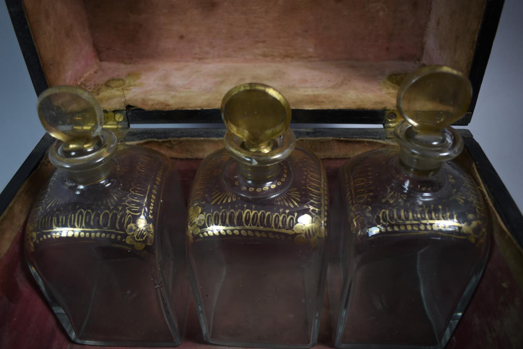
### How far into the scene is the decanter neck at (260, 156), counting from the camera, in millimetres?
About 366mm

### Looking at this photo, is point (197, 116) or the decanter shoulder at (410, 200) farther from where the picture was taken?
Point (197, 116)

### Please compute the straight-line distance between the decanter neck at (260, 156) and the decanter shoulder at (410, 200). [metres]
About 0.092m

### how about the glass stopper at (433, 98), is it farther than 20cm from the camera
Yes

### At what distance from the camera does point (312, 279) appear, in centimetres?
About 40.8cm

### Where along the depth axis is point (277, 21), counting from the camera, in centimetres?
About 50.9cm

